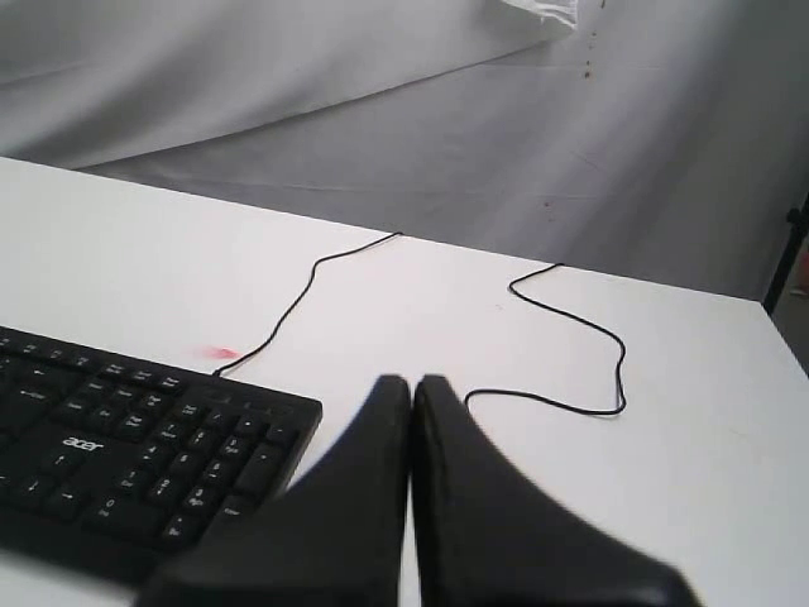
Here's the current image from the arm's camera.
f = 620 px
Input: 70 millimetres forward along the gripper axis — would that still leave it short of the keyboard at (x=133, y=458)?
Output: yes
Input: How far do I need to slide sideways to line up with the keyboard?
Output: 146 millimetres left
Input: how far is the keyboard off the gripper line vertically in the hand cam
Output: 137 millimetres down
